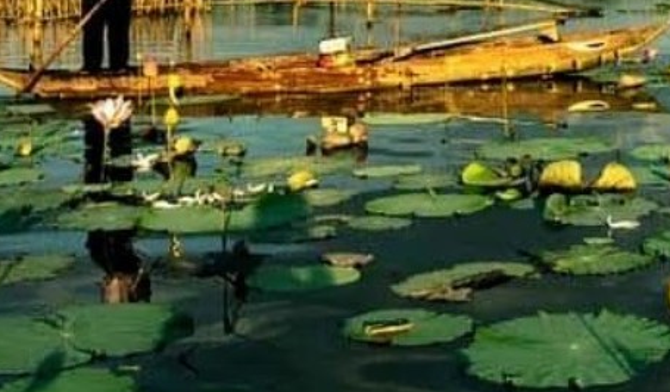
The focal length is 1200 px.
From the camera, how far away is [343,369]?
13.7 feet

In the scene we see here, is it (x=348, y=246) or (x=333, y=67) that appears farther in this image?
(x=333, y=67)

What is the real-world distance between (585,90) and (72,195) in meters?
6.46

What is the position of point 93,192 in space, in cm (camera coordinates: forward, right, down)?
(710, -138, -3)

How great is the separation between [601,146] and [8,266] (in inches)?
161

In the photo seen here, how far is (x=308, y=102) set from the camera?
11745 mm

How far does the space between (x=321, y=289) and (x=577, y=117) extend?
5378 millimetres

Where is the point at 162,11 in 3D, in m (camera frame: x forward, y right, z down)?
(31.26, -4.42, -4.78)

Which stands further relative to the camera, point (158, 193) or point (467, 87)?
point (467, 87)

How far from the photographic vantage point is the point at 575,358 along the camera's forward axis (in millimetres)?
3937

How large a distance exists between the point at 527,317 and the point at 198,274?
1.68 m

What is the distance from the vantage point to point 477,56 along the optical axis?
12119 mm

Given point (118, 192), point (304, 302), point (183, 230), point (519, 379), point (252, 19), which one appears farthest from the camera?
point (252, 19)

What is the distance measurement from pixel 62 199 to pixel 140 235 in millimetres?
901

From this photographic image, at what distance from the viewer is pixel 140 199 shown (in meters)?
6.85

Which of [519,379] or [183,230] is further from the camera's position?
[183,230]

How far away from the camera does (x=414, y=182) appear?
7090 mm

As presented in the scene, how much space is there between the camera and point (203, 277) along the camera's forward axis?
535 cm

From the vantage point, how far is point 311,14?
3554 centimetres

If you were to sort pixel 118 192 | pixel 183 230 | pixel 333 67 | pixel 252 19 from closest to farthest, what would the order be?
pixel 183 230 < pixel 118 192 < pixel 333 67 < pixel 252 19

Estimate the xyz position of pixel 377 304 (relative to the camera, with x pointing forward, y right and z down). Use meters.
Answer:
(4.88, 0.18, 0.43)

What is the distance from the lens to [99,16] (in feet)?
40.1

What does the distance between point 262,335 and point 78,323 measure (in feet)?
2.15
